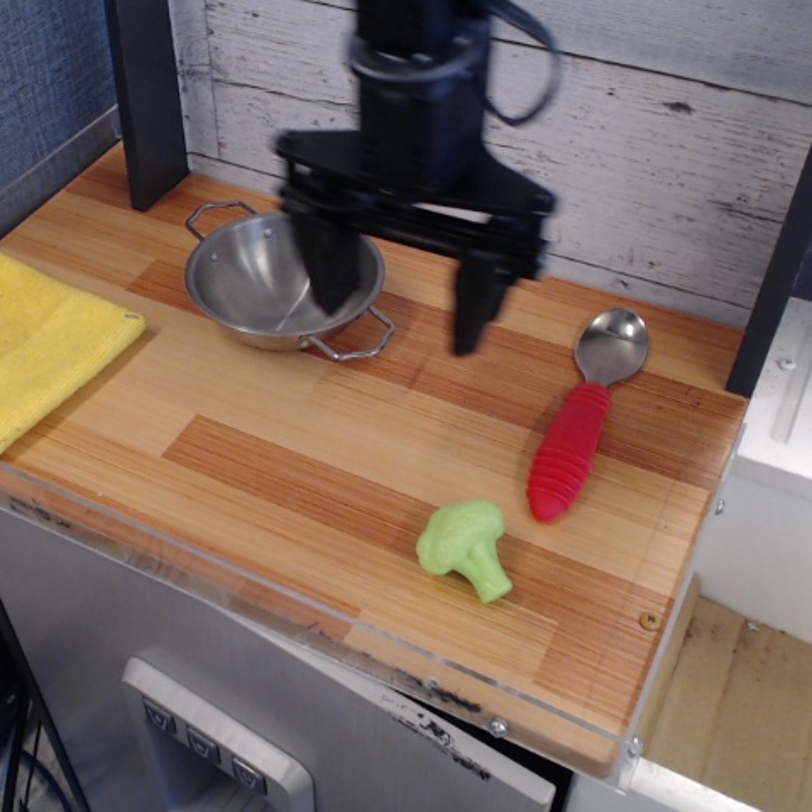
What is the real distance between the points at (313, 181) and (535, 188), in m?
0.078
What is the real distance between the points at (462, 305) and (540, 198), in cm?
4.6
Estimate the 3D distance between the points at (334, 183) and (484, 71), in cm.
6.4
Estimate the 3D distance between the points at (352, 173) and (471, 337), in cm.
7.2
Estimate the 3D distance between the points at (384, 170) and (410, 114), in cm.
2.4
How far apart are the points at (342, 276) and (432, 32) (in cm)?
11.6
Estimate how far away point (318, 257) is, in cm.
37.6
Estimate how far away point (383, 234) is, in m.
0.366
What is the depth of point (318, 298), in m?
0.392
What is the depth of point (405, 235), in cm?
36.1
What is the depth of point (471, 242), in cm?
34.8
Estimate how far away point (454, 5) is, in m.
0.297
